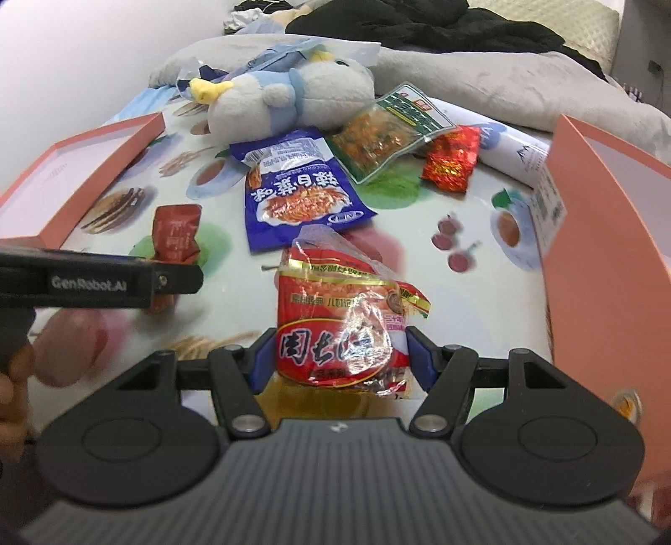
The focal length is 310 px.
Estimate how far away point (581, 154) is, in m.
0.18
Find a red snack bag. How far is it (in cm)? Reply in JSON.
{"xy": [453, 152], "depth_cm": 32.4}
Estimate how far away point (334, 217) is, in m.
0.28
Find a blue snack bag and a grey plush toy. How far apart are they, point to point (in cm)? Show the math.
Blue snack bag: pixel (297, 184), depth: about 30.6 cm
Grey plush toy: pixel (320, 93), depth: about 33.9 cm
Difference across the image: about 12.7 cm
Depth difference = 33.9 - 30.6 = 3.3 cm
Total distance = sqrt(difference across the image^2 + depth difference^2) = sqrt(12.7^2 + 3.3^2) = 13.1 cm
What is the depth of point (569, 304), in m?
0.18
